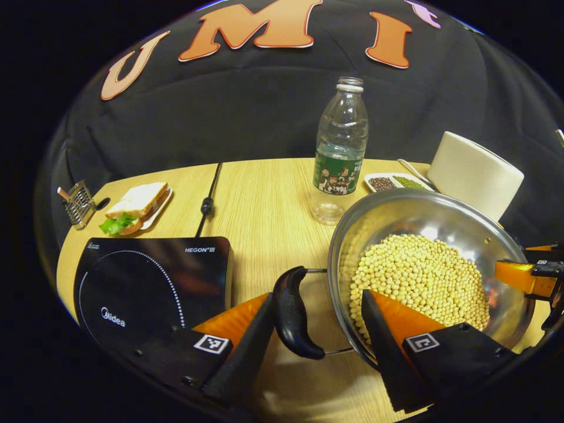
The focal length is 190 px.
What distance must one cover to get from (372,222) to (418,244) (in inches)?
3.31

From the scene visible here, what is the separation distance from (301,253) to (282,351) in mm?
141

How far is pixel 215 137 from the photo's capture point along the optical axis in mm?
482

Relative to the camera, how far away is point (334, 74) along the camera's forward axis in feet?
1.15

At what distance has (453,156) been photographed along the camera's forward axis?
25.8 cm

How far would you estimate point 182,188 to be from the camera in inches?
15.02

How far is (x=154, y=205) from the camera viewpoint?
0.945 ft

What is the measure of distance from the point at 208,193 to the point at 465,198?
1.711 feet

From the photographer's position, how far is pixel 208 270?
0.16 m

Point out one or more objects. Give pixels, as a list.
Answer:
- black induction cooktop [145, 276]

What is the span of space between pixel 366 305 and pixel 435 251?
0.528 ft

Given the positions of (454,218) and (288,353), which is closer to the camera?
(288,353)

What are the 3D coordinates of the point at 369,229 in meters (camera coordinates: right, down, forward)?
(0.102, 0.024, 0.202)

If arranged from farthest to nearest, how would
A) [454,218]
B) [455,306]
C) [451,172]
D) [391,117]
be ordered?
1. [391,117]
2. [451,172]
3. [454,218]
4. [455,306]

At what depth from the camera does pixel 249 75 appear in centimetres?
35.7

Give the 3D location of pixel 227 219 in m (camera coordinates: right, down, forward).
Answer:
(-0.090, 0.014, 0.298)

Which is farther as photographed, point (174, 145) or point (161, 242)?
point (174, 145)

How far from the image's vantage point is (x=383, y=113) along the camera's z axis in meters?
0.41
